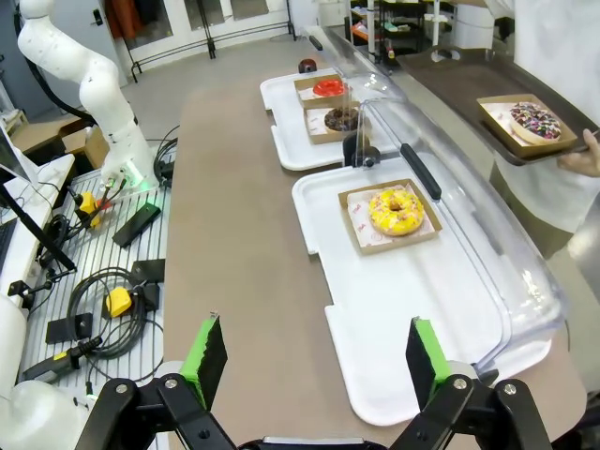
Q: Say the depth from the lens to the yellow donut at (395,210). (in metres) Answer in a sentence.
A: Relative to the camera, the yellow donut at (395,210) sits at a depth of 0.570 metres.
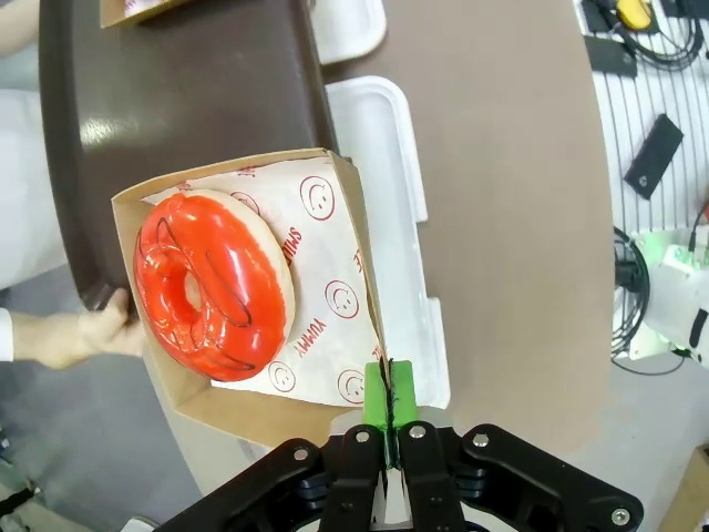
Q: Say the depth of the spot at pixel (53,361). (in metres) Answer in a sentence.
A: Relative to the camera, the spot at pixel (53,361) sits at a depth of 0.415 metres.
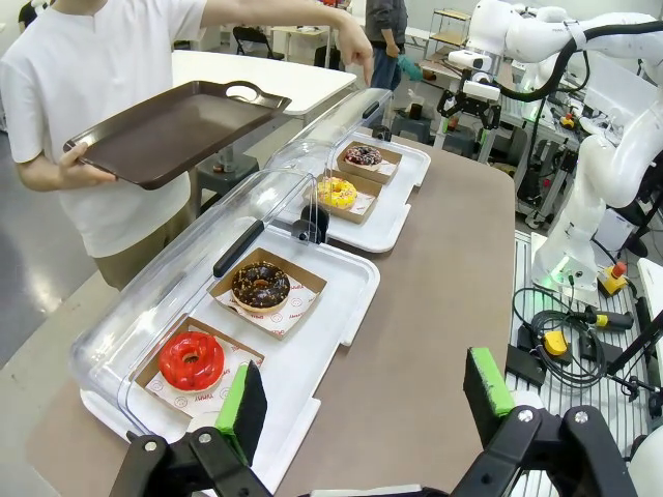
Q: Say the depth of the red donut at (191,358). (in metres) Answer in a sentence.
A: Relative to the camera, the red donut at (191,358) sits at a depth of 0.472 metres.
